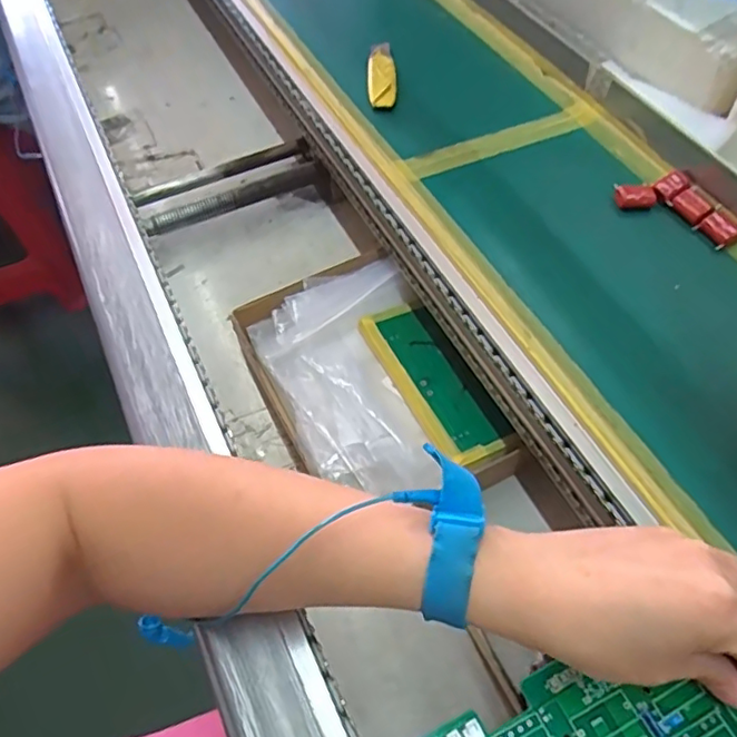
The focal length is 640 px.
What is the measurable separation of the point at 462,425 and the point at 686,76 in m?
0.354

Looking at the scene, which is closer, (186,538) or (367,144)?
(186,538)

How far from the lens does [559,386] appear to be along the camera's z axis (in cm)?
38.4

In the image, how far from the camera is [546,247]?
1.477ft

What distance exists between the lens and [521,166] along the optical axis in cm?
48.9

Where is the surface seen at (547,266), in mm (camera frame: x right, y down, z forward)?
(123, -70, 445)

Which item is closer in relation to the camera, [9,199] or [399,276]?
[399,276]

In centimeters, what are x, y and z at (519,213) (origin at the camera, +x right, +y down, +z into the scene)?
(10.8, -11.2, 46.3)

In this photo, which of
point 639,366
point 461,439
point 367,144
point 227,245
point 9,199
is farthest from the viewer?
point 9,199

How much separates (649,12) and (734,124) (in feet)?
0.415

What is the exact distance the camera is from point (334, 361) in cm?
50.3

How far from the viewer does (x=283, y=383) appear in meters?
0.496

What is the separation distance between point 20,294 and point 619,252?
1.319 metres

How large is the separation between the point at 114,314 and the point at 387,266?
0.216 m

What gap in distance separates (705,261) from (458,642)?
0.989ft

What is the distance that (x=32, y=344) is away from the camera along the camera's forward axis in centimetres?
164.9

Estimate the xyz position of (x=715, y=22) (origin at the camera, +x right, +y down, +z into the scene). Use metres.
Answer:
(0.269, -0.268, 0.500)

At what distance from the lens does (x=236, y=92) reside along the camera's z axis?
74.3cm

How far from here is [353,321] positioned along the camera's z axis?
518mm

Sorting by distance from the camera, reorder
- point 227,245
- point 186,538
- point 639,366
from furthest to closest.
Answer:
1. point 227,245
2. point 639,366
3. point 186,538

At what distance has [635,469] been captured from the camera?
1.162ft

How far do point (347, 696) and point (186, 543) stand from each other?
0.641 feet

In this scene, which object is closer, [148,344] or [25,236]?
[148,344]
